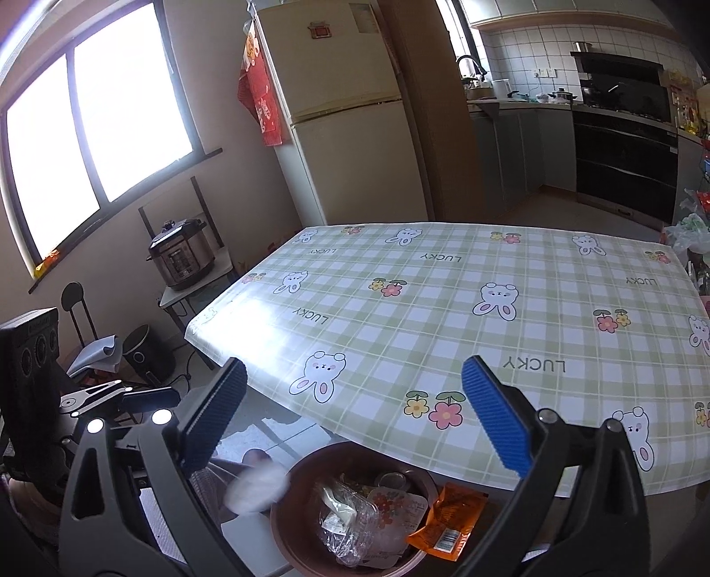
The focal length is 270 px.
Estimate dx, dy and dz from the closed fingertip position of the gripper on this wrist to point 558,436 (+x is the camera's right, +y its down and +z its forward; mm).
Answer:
(60, 9, -74)

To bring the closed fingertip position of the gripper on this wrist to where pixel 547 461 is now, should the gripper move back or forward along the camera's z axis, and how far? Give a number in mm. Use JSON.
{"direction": "back", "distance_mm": 82}

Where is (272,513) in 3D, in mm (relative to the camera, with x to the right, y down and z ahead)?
(-131, 361, 303)

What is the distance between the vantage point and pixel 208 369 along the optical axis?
1.213 meters

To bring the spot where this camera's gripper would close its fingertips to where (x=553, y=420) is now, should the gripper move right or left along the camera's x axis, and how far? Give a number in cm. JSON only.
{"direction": "right", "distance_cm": 6.3}

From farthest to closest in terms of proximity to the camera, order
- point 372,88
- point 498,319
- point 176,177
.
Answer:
point 176,177 → point 372,88 → point 498,319

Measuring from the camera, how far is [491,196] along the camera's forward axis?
1488 millimetres

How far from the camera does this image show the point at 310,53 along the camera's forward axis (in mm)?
685

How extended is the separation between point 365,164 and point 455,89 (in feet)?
1.974

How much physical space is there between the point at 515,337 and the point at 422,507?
0.310m

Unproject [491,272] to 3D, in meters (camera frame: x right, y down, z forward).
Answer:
(0.266, -0.024, 0.488)

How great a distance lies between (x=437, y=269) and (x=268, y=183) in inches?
47.32

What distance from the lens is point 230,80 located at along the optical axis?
104.0 centimetres

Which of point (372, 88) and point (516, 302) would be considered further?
point (372, 88)

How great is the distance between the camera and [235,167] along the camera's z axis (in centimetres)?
127.4

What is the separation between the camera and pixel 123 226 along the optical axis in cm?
104.3

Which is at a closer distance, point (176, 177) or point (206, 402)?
point (206, 402)

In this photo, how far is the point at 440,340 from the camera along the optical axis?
1.293ft

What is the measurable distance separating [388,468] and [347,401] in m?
0.195

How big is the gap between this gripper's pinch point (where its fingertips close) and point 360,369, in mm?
280

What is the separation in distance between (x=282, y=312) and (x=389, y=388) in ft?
1.028

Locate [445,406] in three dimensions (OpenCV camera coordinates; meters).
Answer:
(0.112, 0.152, 0.304)

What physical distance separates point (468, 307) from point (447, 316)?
0.139ft

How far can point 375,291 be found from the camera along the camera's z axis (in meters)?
0.547

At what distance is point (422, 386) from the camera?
0.339 meters

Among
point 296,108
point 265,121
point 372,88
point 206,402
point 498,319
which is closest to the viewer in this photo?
point 206,402

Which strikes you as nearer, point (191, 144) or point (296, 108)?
point (296, 108)
